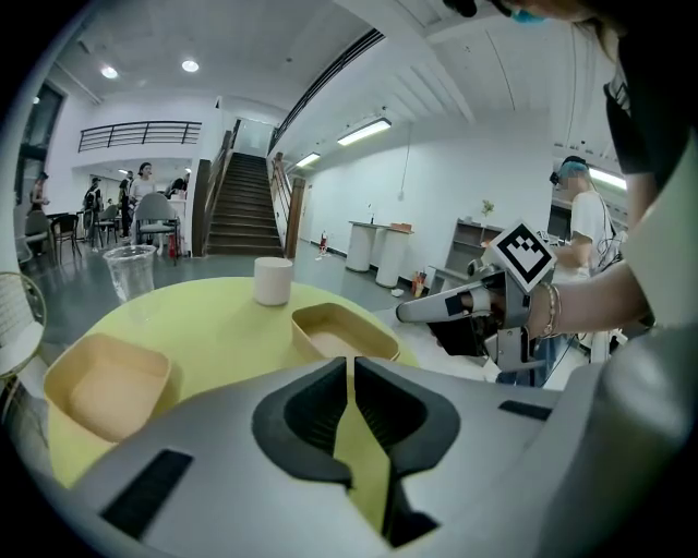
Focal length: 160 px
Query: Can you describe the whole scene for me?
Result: A gripper reaches over a yellow-green table holding two tan trays, a white cylindrical cup-like object and a clear plastic cup. To the right, someone holds another gripper with a black and white marker on it. Behind them is a bright, high-ceilinged room with a dark staircase, chairs and several people.
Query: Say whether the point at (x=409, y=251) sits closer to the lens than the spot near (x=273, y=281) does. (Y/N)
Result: N
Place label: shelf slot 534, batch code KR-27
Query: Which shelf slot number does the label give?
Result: Slot 534
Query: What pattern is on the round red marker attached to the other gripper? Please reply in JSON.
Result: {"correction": "The marker is square and black and white, not round and red", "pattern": "blocky white shapes on a black square with a white border"}
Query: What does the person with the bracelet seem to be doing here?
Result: They seem to be using hand-held grippers to handle the items on a tabletop.
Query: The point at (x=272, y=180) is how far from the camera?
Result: 3.66 m
